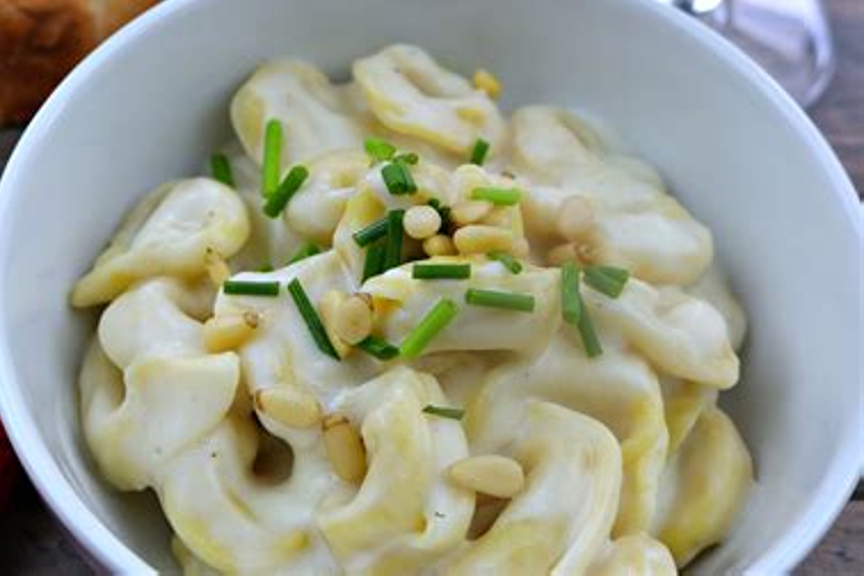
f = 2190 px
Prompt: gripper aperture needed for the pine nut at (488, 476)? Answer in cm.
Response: 0.6

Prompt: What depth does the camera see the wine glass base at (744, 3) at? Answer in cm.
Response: 49.2

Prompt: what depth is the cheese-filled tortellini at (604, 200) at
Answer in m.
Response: 0.382

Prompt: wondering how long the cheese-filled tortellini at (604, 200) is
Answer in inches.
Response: 1.6

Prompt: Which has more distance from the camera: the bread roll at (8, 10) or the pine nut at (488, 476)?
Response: bread roll

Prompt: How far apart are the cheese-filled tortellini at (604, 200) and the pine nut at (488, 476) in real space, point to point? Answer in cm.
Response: 6.5

